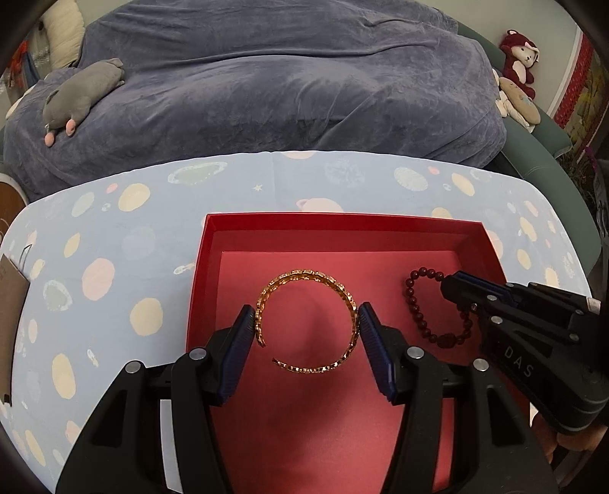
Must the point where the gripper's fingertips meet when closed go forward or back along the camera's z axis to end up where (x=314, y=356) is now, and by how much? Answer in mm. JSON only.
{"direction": "forward", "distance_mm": 24}

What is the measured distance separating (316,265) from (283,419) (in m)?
0.124

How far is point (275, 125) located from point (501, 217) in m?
0.597

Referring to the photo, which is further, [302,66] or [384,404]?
[302,66]

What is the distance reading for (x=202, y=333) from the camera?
0.130 metres

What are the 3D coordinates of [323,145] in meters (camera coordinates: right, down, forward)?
(0.058, -0.319, 0.684)

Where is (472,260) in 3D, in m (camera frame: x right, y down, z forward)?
(0.164, 0.013, 0.188)

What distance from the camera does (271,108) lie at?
0.567m

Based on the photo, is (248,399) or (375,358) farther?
(248,399)

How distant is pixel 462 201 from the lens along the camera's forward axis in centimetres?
26.7

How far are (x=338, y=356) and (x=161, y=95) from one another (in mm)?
795

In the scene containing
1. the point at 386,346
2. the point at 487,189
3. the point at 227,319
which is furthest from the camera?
the point at 487,189

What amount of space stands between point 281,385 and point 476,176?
418 mm

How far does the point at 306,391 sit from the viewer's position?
140 millimetres

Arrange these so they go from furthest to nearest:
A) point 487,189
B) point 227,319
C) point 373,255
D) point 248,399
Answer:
point 487,189, point 373,255, point 227,319, point 248,399

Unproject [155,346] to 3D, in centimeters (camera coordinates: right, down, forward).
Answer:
(-11.7, 7.8, 14.4)

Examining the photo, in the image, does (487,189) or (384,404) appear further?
(487,189)

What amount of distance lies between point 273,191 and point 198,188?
8.4 cm

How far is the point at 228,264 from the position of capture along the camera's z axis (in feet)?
0.608

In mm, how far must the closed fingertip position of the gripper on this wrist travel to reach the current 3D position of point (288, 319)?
44

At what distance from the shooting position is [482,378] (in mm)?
52

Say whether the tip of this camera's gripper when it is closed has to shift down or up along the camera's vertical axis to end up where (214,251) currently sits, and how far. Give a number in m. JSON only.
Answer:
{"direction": "up", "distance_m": 0.032}

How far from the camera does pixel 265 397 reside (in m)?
0.135

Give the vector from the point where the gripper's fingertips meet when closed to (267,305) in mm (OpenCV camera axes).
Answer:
(-28, 9, 41)

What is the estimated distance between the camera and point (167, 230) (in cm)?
20.0

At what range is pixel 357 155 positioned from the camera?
28.8 cm

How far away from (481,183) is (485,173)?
0.054 m
